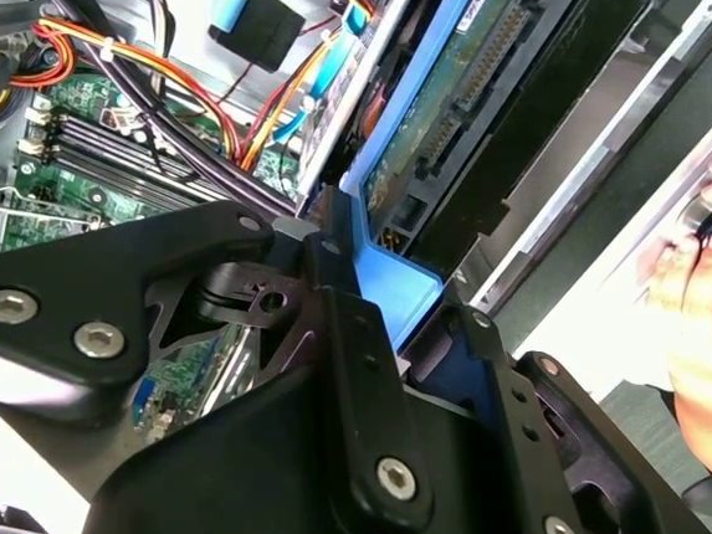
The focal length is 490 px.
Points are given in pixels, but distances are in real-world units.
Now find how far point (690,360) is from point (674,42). about 32.9 cm
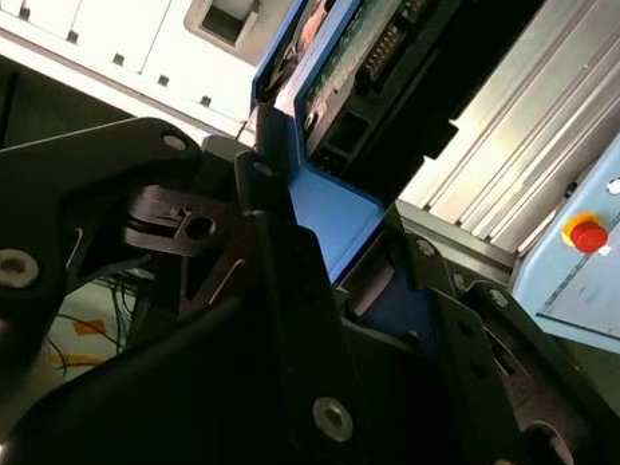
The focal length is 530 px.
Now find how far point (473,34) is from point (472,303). about 6.0 cm
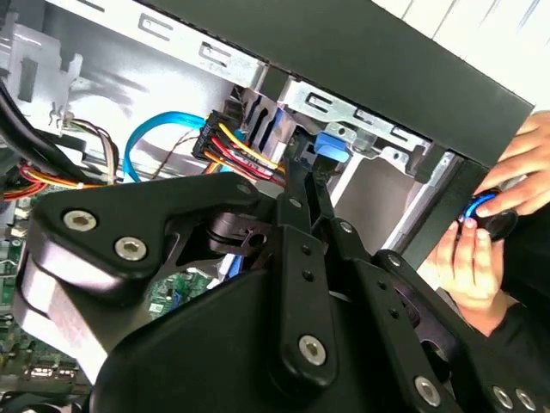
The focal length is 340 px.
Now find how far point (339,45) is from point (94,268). about 11.7 cm
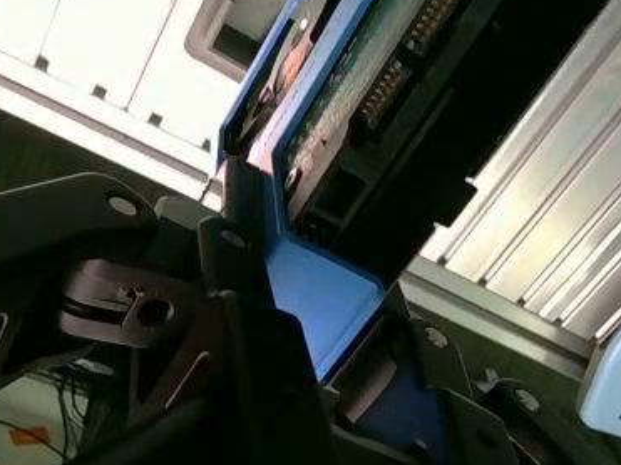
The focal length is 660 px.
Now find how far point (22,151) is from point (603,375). about 111.5 cm
